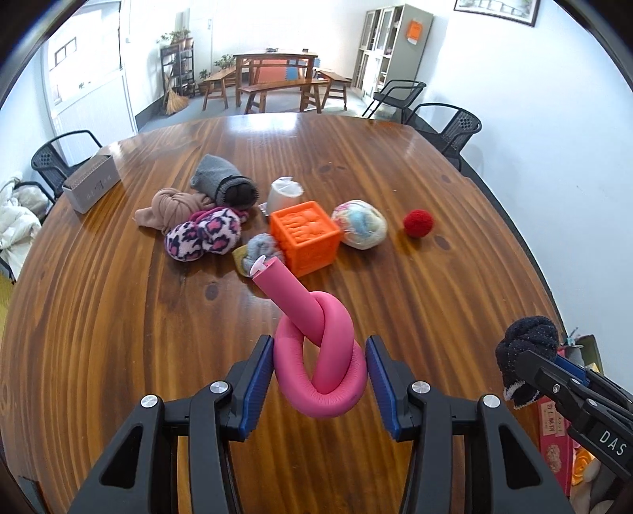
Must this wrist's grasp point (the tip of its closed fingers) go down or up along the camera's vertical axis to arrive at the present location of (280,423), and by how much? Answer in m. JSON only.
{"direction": "down", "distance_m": 0.089}

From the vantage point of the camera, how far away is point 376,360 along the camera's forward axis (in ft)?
0.328

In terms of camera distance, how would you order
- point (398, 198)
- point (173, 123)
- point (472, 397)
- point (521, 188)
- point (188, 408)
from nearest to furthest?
1. point (188, 408)
2. point (472, 397)
3. point (398, 198)
4. point (521, 188)
5. point (173, 123)

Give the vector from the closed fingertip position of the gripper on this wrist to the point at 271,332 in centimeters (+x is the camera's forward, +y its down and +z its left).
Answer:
(9.3, 1.7, 4.5)

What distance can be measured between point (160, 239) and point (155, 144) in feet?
1.164

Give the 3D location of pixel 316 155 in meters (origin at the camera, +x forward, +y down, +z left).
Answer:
(0.419, -0.231, 0.007)

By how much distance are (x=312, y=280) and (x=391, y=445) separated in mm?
186

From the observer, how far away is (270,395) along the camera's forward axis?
0.624ft

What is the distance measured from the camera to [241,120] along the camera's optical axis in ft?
1.637

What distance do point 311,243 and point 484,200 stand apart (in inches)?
17.88

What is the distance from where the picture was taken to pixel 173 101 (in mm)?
2192

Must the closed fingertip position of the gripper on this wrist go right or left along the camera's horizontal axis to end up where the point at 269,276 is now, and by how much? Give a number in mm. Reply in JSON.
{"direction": "left", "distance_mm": 22}

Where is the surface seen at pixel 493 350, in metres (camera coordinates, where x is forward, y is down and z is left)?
(0.239, 0.091, -0.218)

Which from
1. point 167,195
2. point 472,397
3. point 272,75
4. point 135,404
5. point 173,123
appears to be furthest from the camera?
point 272,75

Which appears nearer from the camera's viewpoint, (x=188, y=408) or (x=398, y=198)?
(x=188, y=408)

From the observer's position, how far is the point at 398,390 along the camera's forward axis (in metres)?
0.076

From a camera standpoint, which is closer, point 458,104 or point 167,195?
point 167,195

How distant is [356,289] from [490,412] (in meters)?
0.209

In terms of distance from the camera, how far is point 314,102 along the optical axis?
2.224 metres

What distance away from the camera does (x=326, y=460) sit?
16.3 centimetres

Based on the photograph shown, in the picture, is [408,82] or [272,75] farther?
[272,75]

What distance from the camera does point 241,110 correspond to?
2296mm

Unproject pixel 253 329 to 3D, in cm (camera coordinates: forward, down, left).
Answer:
(22.2, 4.9, 6.3)

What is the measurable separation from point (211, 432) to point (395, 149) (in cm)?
59.3

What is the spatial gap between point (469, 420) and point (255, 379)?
80 millimetres

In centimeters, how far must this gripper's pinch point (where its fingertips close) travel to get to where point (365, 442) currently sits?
12.5

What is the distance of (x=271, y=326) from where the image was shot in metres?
0.227
